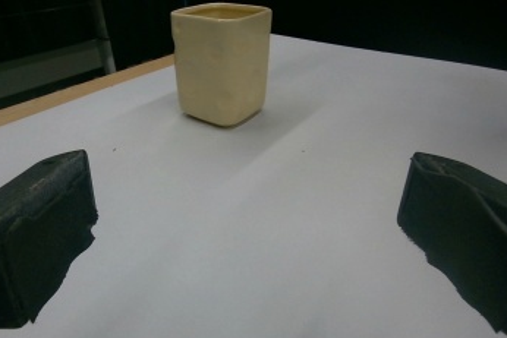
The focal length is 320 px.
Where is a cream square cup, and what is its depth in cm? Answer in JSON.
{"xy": [220, 29], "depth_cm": 28.1}
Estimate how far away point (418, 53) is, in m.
0.60
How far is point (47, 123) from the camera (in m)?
0.36
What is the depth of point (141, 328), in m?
0.17
